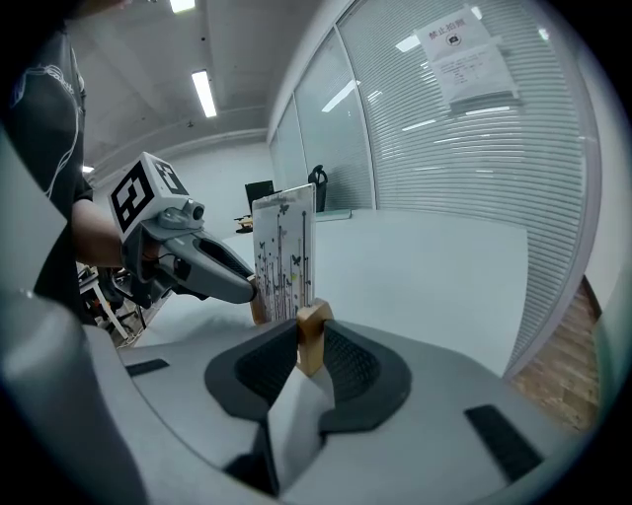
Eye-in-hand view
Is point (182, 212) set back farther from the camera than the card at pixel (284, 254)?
yes
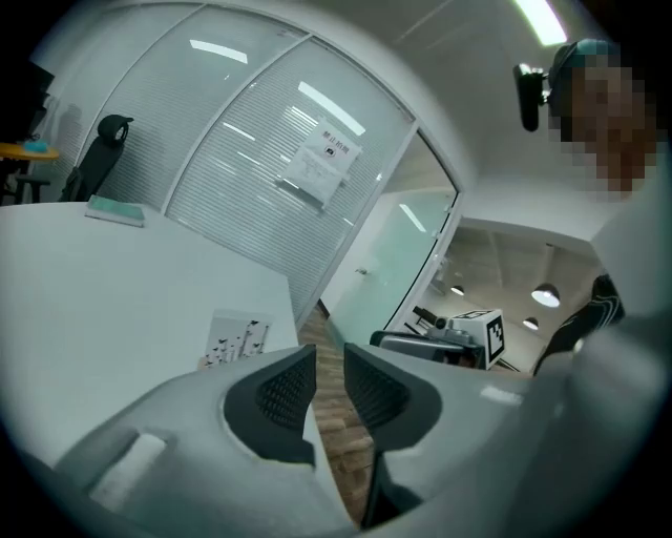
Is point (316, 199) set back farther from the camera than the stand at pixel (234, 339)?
yes
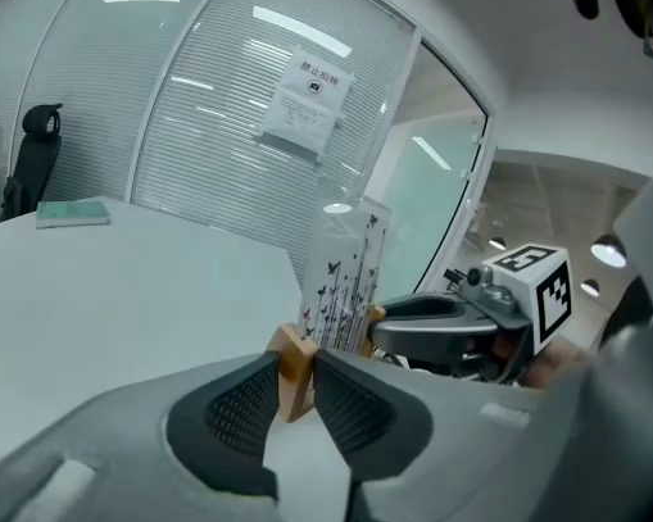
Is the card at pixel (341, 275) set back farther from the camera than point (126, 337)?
no
